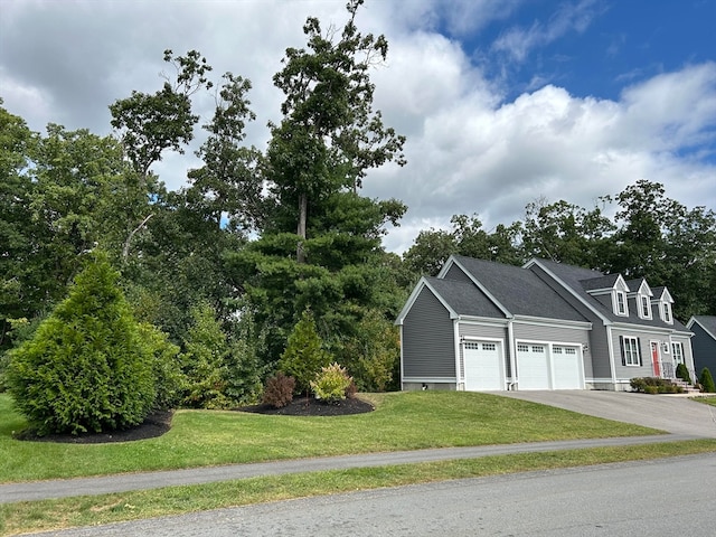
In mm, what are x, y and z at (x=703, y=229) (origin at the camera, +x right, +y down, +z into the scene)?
(30965, -3463, 48125)

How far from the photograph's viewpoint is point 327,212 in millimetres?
24766

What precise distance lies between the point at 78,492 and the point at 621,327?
28.0 metres

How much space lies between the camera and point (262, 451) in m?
10.3

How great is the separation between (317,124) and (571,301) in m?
17.0

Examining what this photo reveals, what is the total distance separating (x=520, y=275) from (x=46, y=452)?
1028 inches

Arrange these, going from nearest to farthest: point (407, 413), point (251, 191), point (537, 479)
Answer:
point (537, 479) < point (407, 413) < point (251, 191)

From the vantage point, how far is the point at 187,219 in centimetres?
3030

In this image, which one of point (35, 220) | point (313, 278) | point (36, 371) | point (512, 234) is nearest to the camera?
point (36, 371)

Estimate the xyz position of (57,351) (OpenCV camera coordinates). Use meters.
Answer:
(-6.08, 1.69, 10.85)

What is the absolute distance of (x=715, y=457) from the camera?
10922 mm

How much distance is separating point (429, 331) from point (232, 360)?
32.7ft

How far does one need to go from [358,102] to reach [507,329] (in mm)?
16279

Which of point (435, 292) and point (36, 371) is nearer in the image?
point (36, 371)

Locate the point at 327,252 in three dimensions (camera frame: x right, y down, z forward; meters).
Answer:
(-1.34, -0.71, 23.38)

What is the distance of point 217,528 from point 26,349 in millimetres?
7656

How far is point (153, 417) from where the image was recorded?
13250 mm

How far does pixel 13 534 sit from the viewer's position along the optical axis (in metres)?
5.37

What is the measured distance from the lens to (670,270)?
4725 cm

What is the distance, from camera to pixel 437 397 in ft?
64.5

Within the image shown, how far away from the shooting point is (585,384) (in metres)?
27.5

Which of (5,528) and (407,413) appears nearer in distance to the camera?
(5,528)

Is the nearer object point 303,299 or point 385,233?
point 303,299
